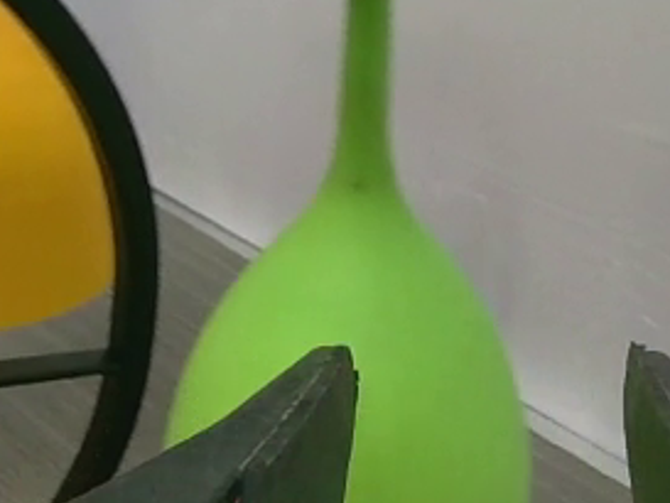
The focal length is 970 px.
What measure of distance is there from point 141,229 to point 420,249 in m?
0.11

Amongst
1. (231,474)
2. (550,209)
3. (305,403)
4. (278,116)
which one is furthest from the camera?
(278,116)

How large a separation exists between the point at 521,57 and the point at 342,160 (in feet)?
0.81

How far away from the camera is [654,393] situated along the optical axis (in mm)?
116

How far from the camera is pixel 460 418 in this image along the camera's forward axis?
180 mm

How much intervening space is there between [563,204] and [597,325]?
2.26 inches

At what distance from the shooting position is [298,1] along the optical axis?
494 millimetres

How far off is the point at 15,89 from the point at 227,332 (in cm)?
16.9

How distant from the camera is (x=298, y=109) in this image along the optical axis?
20.55 inches

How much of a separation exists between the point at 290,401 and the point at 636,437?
0.05m

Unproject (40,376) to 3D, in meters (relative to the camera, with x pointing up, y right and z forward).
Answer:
(-0.034, -0.079, 0.280)

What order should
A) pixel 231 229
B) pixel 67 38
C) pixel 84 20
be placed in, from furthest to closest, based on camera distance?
pixel 84 20 → pixel 231 229 → pixel 67 38

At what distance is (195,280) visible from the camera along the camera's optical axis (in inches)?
21.31

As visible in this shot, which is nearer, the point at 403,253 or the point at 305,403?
the point at 305,403

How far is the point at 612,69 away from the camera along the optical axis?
0.37 meters

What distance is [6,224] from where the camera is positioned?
0.33m

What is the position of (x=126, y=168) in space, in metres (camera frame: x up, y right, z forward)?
(0.022, -0.053, 0.263)

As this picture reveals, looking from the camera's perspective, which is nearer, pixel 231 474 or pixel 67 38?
pixel 231 474

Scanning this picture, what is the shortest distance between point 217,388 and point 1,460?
266 millimetres

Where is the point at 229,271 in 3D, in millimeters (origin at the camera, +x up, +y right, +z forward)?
(-11, -56, 552)

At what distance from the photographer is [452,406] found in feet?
0.59

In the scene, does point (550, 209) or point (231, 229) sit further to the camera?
point (231, 229)

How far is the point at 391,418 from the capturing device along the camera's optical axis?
174 millimetres
